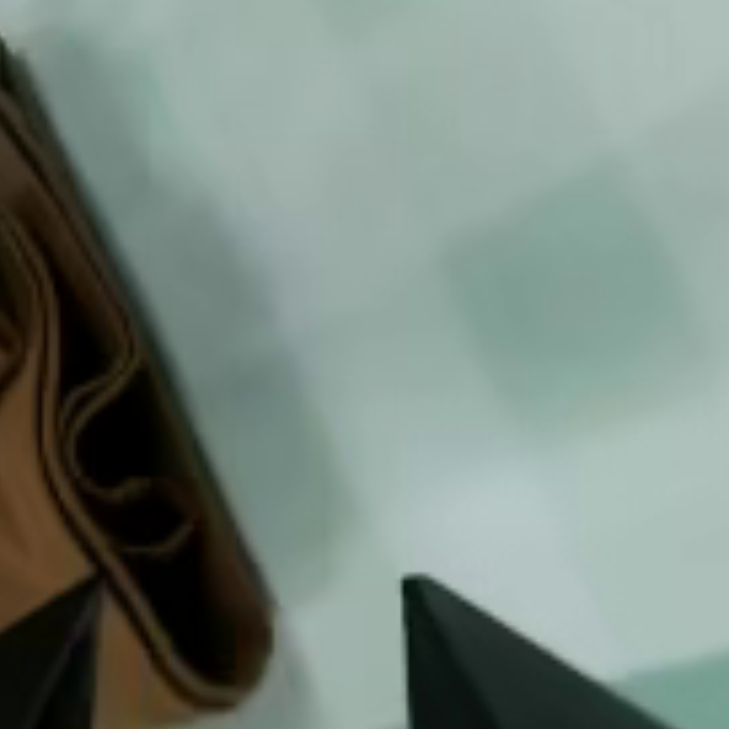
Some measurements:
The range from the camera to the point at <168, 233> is 11 inches.
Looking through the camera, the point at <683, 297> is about 9 inches away.
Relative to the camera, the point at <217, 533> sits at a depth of 11 inches.
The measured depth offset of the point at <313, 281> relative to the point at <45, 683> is 4 inches.
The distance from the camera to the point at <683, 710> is 9 inches.
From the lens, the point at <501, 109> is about 9 inches away.
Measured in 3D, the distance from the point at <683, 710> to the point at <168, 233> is 6 inches.
